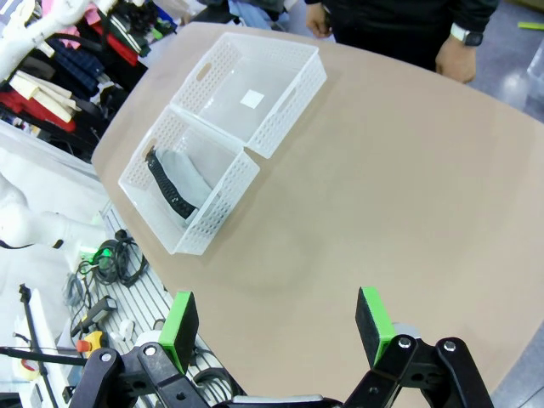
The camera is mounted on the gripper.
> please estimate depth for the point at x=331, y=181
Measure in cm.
47.0
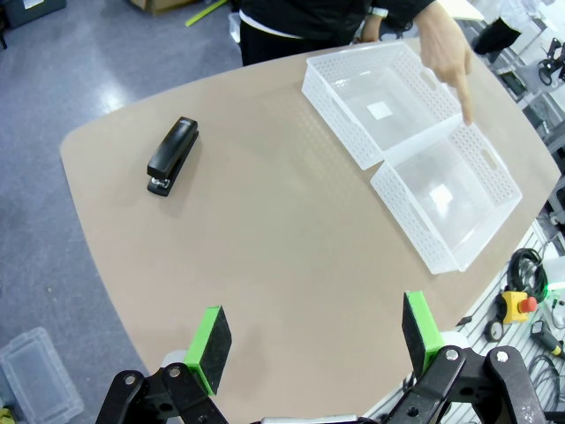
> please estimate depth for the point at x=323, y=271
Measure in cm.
45.2
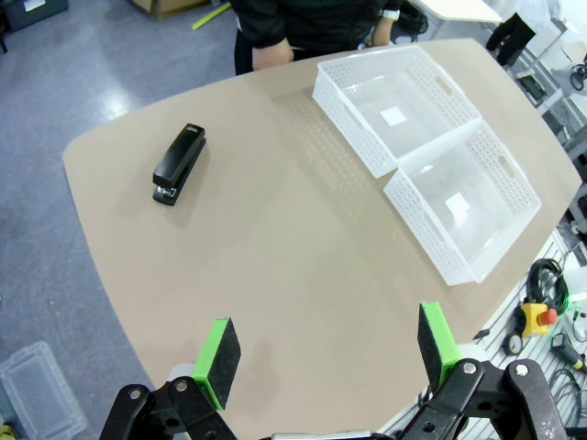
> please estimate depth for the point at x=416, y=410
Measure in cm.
53.0
